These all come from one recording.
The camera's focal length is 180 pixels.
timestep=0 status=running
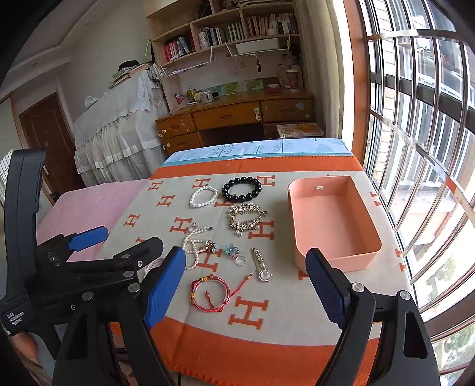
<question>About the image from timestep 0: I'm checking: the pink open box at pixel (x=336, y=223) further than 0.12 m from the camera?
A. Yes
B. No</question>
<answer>A</answer>
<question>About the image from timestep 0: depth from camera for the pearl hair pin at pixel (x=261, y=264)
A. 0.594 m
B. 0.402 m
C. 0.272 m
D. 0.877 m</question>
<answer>C</answer>
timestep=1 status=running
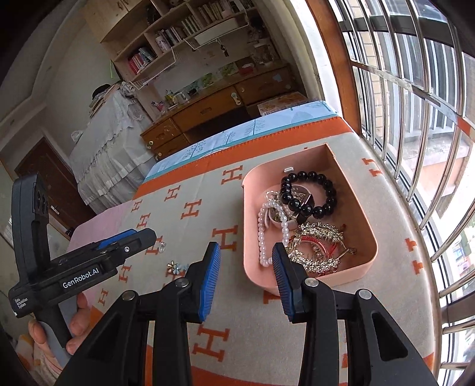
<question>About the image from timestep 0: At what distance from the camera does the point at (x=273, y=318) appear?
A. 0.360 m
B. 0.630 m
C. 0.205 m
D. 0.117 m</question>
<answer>C</answer>
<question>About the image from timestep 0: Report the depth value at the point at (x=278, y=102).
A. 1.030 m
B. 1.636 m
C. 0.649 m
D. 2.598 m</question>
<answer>A</answer>
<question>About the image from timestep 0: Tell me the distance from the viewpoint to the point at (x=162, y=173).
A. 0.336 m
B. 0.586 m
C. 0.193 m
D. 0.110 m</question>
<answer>B</answer>
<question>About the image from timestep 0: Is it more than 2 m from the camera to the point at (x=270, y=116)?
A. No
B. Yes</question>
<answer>A</answer>
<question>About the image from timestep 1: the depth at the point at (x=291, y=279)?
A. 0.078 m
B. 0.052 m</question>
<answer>A</answer>
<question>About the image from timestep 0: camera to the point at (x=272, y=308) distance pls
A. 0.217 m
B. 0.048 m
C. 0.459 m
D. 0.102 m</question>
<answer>A</answer>
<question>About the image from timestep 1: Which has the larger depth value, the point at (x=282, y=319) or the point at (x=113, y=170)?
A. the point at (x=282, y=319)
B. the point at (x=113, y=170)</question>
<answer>B</answer>
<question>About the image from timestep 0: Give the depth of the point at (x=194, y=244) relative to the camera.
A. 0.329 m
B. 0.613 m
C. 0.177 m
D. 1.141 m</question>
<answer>A</answer>
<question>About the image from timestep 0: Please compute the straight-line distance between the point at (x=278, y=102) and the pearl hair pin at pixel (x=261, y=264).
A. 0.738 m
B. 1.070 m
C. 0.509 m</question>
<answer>B</answer>
